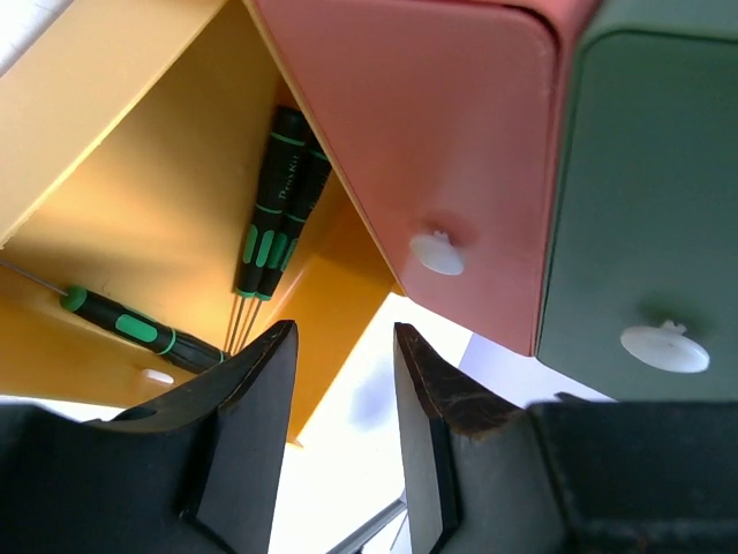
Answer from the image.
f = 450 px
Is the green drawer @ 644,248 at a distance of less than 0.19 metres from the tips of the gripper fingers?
Yes
